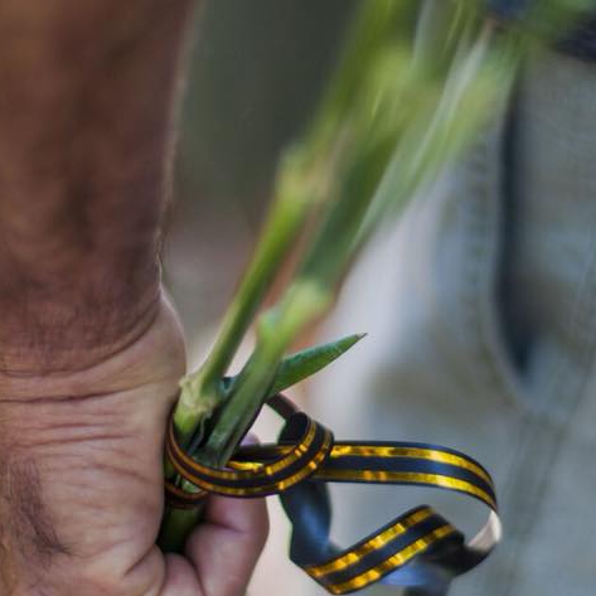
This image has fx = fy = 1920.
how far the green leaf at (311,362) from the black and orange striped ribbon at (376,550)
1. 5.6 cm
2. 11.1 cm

1. 5.6 cm

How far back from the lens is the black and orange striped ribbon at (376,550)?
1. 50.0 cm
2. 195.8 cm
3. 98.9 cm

1. 50.0 cm

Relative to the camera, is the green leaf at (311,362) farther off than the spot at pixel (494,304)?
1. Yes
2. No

2. No

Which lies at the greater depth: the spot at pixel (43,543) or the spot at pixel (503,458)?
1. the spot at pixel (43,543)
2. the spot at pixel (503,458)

2. the spot at pixel (503,458)

